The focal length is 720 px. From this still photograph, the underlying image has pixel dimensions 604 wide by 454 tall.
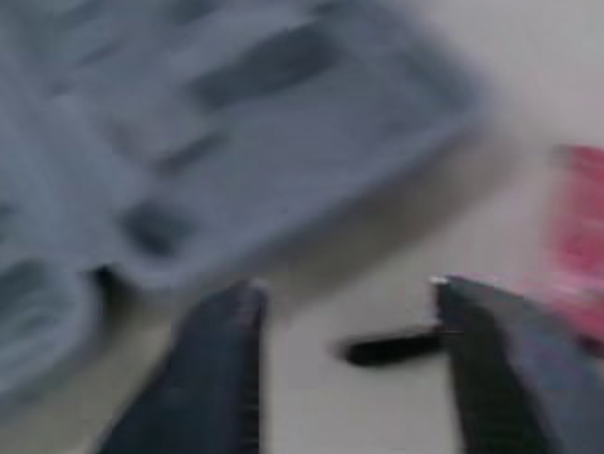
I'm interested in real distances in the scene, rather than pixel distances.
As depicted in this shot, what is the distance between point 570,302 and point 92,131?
0.145 metres

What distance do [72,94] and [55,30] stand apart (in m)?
0.034

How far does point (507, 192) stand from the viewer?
211mm

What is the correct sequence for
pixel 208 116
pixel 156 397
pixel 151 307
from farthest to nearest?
pixel 208 116
pixel 151 307
pixel 156 397

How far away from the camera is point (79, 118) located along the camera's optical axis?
223mm

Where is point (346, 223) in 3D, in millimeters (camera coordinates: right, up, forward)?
(12, 1, 206)

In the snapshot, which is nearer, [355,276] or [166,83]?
[355,276]

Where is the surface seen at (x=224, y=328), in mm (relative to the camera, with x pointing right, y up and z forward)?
(-9, -11, 79)

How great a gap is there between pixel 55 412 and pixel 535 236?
5.38 inches

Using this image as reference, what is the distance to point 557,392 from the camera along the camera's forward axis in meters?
0.067

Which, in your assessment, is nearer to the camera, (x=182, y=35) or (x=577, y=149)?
(x=577, y=149)

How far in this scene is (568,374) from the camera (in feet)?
0.230

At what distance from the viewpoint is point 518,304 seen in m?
0.082

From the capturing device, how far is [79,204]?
20.3 centimetres

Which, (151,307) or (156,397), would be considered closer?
(156,397)

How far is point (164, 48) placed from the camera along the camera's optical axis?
242mm

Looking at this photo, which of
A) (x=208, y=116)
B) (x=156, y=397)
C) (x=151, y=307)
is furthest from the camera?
(x=208, y=116)

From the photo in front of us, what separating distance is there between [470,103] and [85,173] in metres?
0.115

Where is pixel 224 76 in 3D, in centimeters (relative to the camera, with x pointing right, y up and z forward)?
(-2.5, 4.8, 22.9)

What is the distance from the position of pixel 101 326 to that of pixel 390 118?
0.105 metres

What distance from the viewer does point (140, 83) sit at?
230mm

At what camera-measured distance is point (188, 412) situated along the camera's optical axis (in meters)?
0.067
